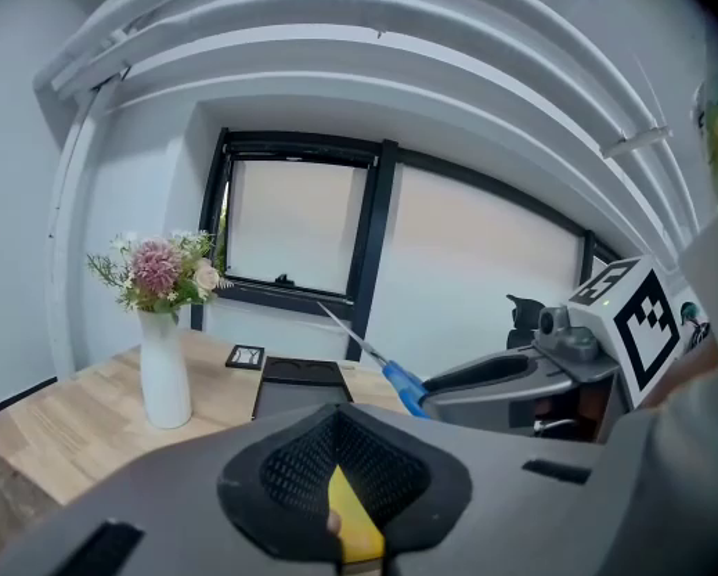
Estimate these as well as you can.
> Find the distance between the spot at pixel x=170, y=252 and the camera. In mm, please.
208 millimetres
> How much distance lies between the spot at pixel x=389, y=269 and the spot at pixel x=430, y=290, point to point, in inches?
10.1 inches
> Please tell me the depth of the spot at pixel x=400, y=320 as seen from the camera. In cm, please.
111.5 centimetres
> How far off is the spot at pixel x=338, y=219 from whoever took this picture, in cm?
114.3 centimetres
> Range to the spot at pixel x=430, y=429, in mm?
69 millimetres
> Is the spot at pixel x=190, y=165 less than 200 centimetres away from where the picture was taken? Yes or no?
Yes
